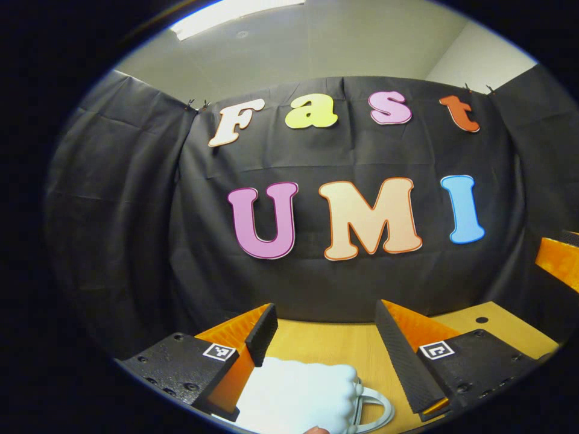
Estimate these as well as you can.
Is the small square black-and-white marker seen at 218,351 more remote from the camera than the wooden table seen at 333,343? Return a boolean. False
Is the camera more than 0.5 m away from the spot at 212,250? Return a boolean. True
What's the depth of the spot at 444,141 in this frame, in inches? 21.1 in.
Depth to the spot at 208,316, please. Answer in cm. 80.1 cm.
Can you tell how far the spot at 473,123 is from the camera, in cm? 48.1 cm.
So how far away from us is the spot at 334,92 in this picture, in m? 0.703 m.
